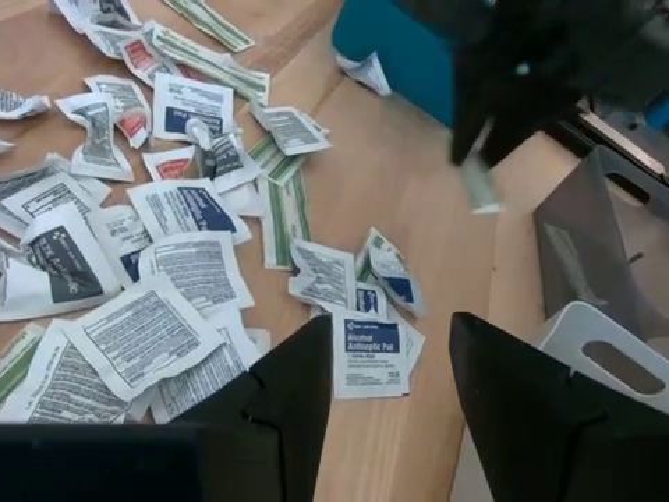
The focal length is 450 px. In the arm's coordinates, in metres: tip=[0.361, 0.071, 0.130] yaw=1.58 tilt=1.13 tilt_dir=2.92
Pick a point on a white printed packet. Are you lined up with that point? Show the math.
White printed packet: pixel (144, 336)
Going straight down, the gripper lands at: (241, 473)
Error right in the image: about -0.057 m
Error up in the image: about 0.048 m
Image right, in the arm's axes = (cos(yaw), sin(yaw)) = (cos(1.58), sin(1.58)) = (-0.009, 1.000)
Image up, in the arm's axes = (-sin(yaw), cos(yaw)) = (-1.000, -0.009)
Move = error right * image right + error up * image up = -0.057 * (-0.009, 1.000) + 0.048 * (-1.000, -0.009) = (-0.047, -0.057) m
Target = tip + move = (0.361, 0.071) + (-0.047, -0.057) = (0.314, 0.014) m
Distance to move = sqrt((-0.047)^2 + (-0.057)^2) = 0.074 m
Lined up (within 0.02 m)? 0.074 >= 0.02, so no
